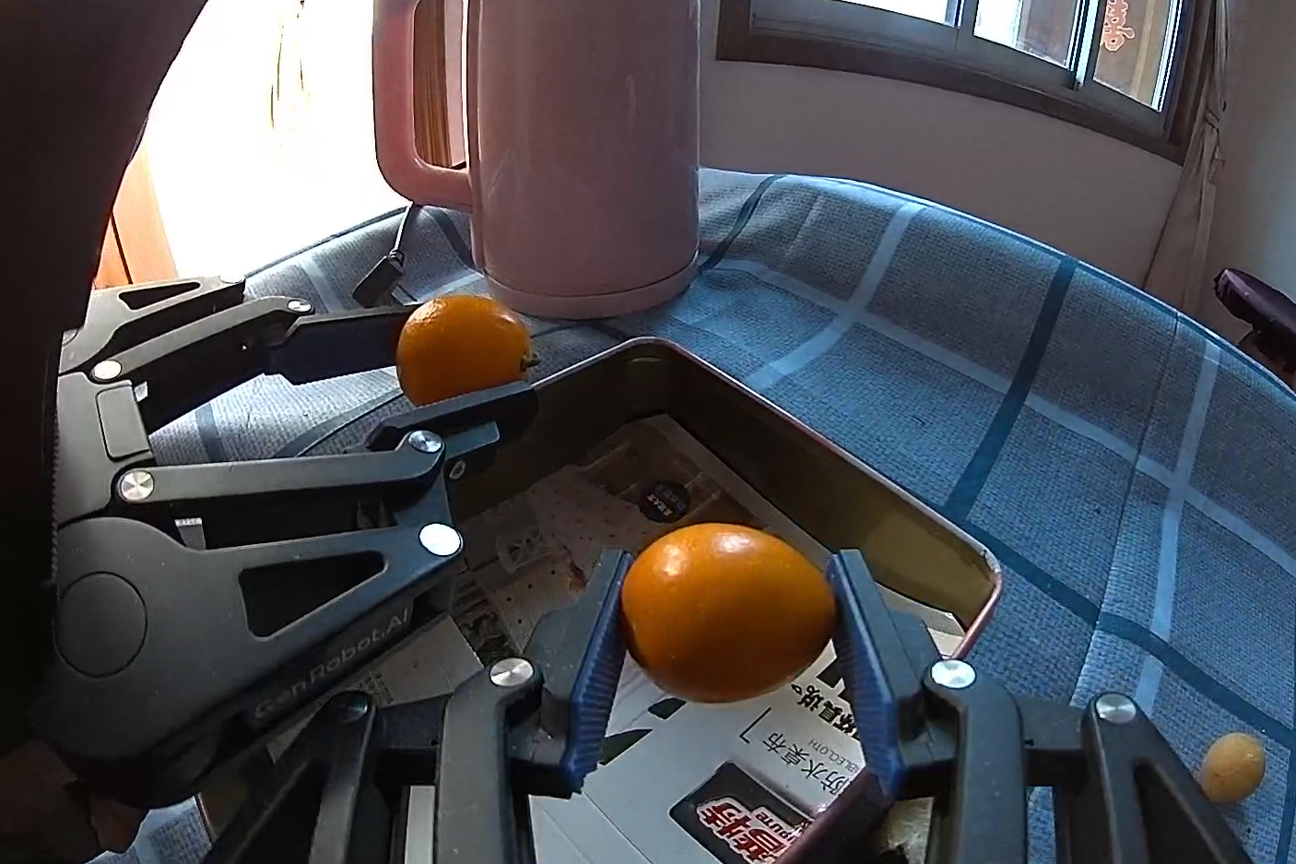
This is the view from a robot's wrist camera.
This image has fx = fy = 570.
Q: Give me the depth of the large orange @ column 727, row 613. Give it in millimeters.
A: 90
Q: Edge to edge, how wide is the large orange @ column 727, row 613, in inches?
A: 1.5
